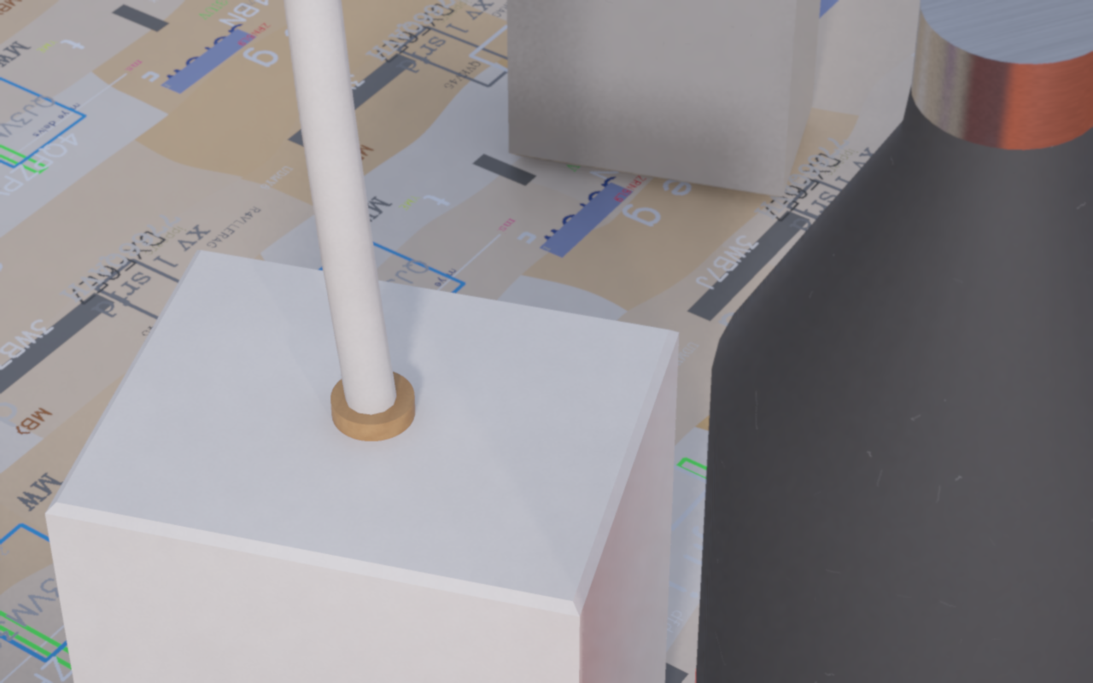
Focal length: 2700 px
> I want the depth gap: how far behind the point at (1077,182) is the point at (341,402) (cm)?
17.5 centimetres.
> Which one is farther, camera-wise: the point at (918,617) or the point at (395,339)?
The point at (395,339).
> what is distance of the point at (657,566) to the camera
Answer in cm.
65.4 centimetres.
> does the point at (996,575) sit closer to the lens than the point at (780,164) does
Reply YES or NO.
YES.
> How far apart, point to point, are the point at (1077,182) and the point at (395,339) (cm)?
23.2 centimetres.
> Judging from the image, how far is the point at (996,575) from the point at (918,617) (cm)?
1.6 centimetres.
